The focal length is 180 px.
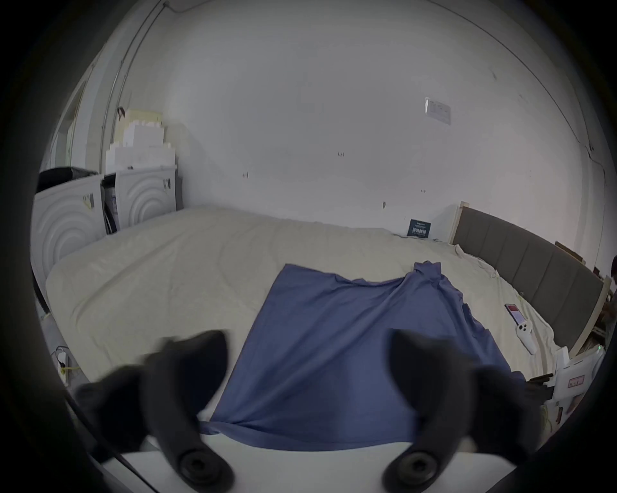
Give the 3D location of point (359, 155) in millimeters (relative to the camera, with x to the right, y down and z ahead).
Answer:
(325, -592, 1048)

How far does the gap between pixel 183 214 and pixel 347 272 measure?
1.020 m

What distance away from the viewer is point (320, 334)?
33.3cm

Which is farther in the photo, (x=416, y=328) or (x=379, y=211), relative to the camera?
(x=379, y=211)

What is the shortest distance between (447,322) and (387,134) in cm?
112.1

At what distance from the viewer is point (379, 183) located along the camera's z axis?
1096mm

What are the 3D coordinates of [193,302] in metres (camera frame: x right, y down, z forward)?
(-0.268, 0.128, 0.355)

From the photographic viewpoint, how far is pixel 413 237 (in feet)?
3.588

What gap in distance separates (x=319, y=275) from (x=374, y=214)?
2.713ft

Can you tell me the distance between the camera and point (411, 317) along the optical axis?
0.390m

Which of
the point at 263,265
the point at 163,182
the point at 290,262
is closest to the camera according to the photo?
the point at 263,265

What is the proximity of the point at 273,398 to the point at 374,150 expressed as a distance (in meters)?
1.270

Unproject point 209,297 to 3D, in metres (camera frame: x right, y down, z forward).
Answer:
(-0.237, 0.119, 0.383)

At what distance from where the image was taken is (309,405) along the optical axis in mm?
198

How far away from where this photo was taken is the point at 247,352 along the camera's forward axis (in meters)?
0.272

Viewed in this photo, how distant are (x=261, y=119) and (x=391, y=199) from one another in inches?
41.07

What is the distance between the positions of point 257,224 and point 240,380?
0.819m

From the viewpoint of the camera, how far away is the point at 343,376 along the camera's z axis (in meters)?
0.251

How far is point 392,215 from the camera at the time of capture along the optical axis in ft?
3.793

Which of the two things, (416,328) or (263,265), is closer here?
(416,328)

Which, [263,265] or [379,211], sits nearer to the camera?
[263,265]

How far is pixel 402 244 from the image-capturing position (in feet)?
2.988

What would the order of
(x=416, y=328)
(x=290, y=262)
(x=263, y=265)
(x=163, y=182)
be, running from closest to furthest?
(x=416, y=328)
(x=263, y=265)
(x=290, y=262)
(x=163, y=182)
